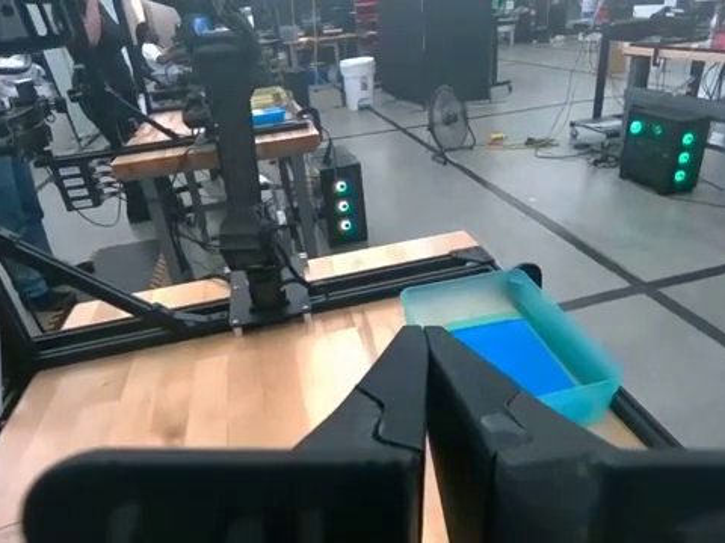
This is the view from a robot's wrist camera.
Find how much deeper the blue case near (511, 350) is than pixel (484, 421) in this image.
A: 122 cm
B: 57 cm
B: 57 cm

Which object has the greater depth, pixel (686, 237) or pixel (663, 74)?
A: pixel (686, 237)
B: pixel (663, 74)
B: pixel (663, 74)

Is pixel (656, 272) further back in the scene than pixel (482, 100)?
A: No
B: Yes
A: No

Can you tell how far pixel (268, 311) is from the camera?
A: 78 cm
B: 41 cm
A: 78 cm

